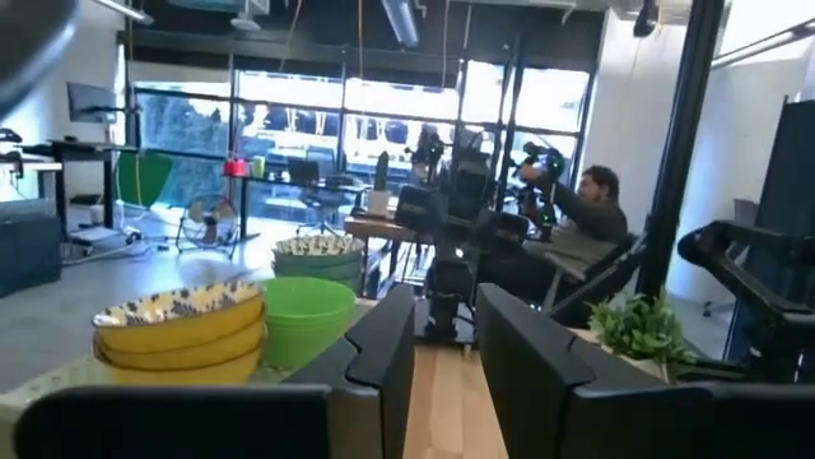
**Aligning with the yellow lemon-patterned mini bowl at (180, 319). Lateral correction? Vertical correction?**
Left 16.2 cm, down 8.9 cm.

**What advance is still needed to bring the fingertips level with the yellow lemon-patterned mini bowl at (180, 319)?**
13.7 cm.

